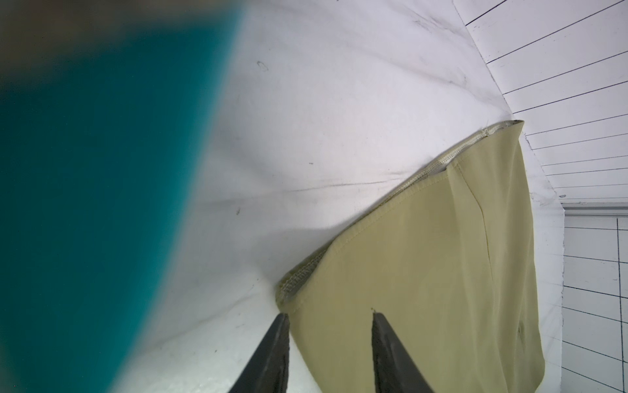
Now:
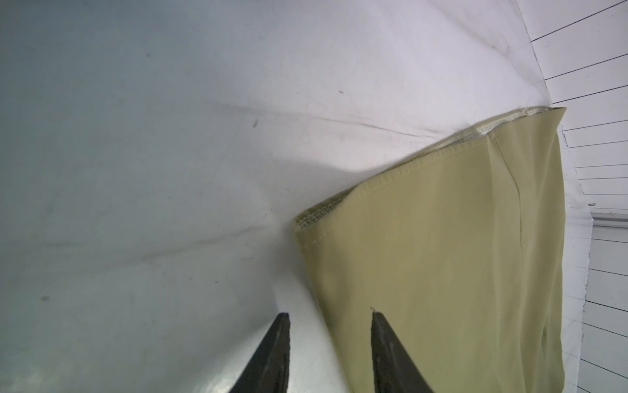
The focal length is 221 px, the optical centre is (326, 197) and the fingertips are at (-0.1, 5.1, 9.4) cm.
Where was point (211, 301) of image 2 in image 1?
[212, 368]
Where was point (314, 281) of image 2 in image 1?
[299, 340]
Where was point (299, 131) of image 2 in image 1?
[277, 206]
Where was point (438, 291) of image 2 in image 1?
[415, 312]
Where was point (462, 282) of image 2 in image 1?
[436, 299]
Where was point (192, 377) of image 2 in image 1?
out of view
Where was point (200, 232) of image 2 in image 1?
[198, 313]
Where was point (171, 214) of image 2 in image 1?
[173, 304]
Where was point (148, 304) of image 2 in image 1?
[160, 382]
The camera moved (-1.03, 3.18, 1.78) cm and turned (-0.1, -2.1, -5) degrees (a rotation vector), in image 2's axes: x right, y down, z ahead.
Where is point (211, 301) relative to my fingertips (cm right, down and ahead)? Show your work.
Match in image 1: (212, 368)
Lens distortion: small, but non-square pixels can throw off triangulation
Estimated depth ≈ 8.9 cm
Right of the camera ≈ -4.6 cm
Down from the camera ≈ 3.9 cm
From the fingertips = (right, down, depth) - fingertips = (-4.6, 3.9, 8.9) - (-0.1, 5.1, 9.4) = (-4.5, -1.2, -0.5) cm
Is that point where the fingertips would close? maybe
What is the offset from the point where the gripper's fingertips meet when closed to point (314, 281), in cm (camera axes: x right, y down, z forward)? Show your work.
Match in image 1: (299, 340)
Lens distortion: small, but non-square pixels can throw off triangulation
Estimated depth ≈ 11.3 cm
Right of the camera ≈ -0.6 cm
Down from the camera ≈ 4.0 cm
From the fingertips = (right, down, depth) - fingertips = (-0.6, 4.0, 11.3) - (-0.1, 5.1, 9.4) = (-0.5, -1.1, 1.9) cm
Is that point where the fingertips would close? no
